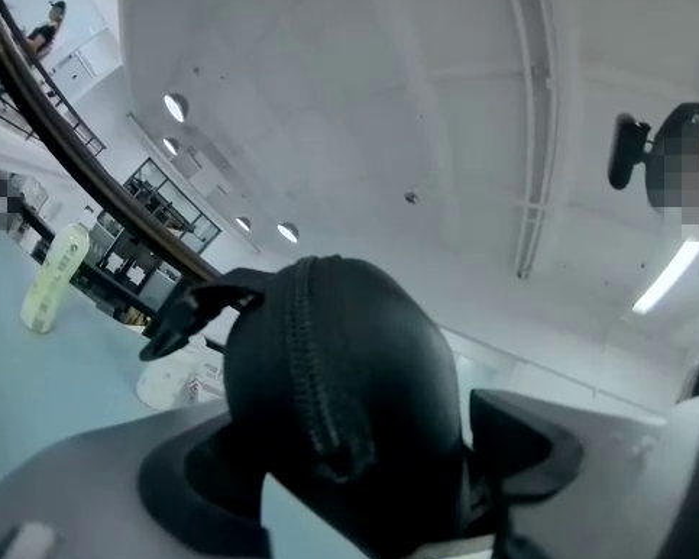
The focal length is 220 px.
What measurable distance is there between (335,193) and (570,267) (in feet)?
15.153

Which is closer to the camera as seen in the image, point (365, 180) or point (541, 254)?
point (541, 254)

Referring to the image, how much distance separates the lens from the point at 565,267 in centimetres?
231.3

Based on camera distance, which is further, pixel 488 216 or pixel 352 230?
pixel 352 230

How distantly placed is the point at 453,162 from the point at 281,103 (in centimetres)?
309.7

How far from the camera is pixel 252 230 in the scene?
730.9 centimetres

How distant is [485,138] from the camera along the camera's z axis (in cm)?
195.5

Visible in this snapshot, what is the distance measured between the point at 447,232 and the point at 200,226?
7.696 m

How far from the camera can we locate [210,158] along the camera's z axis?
519.3cm

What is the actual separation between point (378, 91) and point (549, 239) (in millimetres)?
2947

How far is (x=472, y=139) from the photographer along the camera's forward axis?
2.071m

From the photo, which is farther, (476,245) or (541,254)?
(476,245)

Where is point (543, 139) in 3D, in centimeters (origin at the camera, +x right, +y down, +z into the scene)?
(188.8, -144.2, 145.4)

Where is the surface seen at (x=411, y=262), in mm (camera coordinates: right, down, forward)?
(1241, -339, 4216)

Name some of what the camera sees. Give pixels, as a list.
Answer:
- case [371, 365]
- zip [319, 396]

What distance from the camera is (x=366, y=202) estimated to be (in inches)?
171.10

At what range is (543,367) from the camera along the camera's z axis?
86.34 inches

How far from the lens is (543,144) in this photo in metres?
1.484
